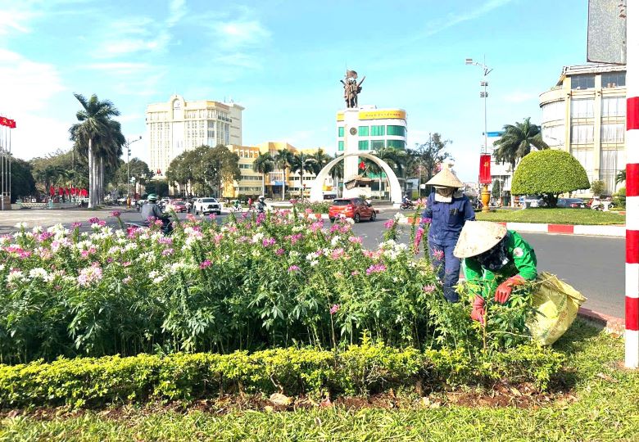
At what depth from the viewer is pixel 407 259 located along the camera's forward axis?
3.69 m

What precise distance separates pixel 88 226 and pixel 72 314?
16453 millimetres

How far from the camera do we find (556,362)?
9.63 feet

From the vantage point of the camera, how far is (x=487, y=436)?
2332 mm

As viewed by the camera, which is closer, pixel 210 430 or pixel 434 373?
pixel 210 430

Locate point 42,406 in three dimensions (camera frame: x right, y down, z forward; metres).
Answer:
(-1.61, 1.07, 2.70)

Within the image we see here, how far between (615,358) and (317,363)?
2229 millimetres

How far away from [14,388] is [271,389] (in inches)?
56.9

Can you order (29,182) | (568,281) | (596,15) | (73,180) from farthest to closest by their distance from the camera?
(73,180), (29,182), (568,281), (596,15)

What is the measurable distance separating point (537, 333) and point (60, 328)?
326 centimetres

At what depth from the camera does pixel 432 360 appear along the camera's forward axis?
2.85 metres

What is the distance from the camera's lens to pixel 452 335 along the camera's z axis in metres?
3.06

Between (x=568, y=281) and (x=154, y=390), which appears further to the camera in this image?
(x=568, y=281)

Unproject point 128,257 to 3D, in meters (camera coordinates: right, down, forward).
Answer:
(-1.74, 0.33, 4.25)

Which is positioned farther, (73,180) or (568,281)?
(73,180)

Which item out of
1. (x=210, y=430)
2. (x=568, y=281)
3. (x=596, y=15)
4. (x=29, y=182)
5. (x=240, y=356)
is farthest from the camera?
(x=29, y=182)

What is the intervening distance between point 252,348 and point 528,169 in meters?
19.9

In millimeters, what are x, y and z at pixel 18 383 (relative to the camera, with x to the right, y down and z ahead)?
(-1696, 916, 2625)

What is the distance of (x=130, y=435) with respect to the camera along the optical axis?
2.36 meters

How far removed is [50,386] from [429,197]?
3.87 meters

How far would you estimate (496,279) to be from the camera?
351 cm

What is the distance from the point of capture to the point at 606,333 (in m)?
3.92

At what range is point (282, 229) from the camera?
5867 mm
